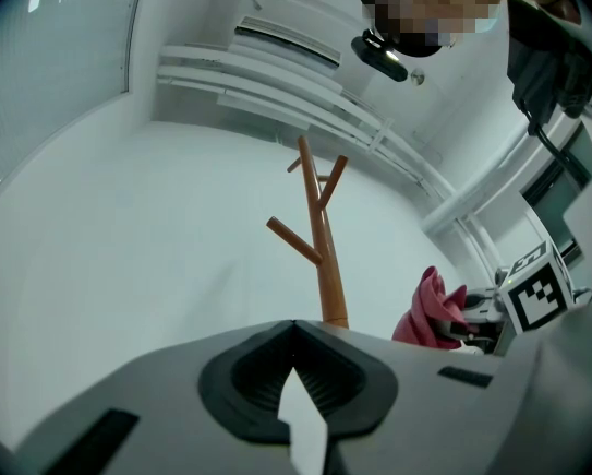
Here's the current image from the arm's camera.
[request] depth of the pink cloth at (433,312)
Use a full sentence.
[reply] The camera sees the pink cloth at (433,312) at a depth of 0.15 metres.
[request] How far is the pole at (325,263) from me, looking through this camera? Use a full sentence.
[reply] Relative to the camera, the pole at (325,263) sits at a depth of 0.23 metres.
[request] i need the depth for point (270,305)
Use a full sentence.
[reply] The distance from the camera to point (270,305) is 0.52 metres.
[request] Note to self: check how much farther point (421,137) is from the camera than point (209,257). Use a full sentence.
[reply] The offset in depth of point (421,137) relative to point (209,257) is 1.21 metres.
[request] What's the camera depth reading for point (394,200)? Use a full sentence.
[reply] The camera is separated from point (394,200) by 1.57 metres.
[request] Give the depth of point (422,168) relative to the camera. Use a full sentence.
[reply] From the lens, point (422,168) is about 1.62 metres away.
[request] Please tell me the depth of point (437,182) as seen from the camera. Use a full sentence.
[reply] The image puts point (437,182) at a depth of 1.55 metres.
